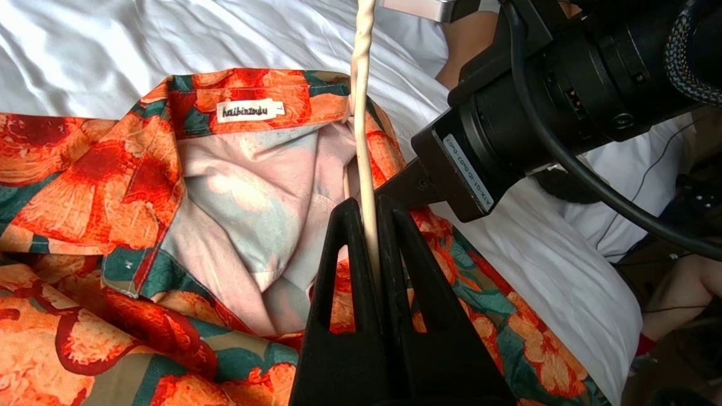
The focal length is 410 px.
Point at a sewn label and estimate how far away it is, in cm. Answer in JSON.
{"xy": [250, 109], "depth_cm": 31.2}
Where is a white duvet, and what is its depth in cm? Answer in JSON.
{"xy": [60, 56], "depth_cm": 32.9}
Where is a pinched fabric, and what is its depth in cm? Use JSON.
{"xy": [96, 349], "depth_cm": 18.1}
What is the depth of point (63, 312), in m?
0.186
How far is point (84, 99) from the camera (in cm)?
31.6
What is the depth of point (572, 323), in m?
0.444
